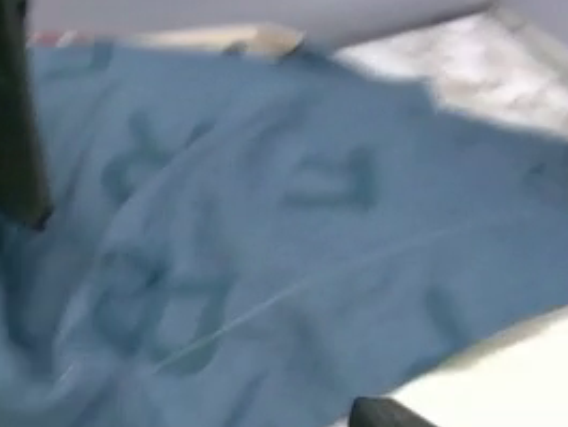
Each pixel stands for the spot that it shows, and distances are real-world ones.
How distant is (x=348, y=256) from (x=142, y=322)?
0.252 feet

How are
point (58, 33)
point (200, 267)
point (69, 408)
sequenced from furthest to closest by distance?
point (58, 33) → point (200, 267) → point (69, 408)

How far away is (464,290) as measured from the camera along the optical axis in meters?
0.300

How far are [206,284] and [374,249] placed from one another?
61 millimetres

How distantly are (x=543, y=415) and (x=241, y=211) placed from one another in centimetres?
12.8

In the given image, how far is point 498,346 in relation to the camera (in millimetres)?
291

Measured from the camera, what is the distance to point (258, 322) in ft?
0.943

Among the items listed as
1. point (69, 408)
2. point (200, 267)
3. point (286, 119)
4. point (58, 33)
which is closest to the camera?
point (69, 408)

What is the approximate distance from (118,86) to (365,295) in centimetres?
16.1

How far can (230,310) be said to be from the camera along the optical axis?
0.291 m

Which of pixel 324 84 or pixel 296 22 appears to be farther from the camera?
pixel 296 22

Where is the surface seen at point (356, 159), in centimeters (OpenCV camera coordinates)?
(2.9, -2.1, 35.9)

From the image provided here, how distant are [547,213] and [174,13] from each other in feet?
1.894

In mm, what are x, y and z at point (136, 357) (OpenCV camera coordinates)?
(-50, 49, 282)

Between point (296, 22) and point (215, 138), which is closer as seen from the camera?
point (215, 138)

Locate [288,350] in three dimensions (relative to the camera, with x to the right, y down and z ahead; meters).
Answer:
(0.001, 0.046, 0.282)

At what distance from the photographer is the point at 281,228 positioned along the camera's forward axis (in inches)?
12.50

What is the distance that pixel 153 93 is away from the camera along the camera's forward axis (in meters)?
0.379

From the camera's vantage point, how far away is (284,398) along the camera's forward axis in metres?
0.273

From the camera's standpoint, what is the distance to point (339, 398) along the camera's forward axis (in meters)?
0.272

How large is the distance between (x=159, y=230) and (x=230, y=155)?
49mm

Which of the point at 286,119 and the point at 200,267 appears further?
the point at 286,119

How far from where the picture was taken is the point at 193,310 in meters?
0.293
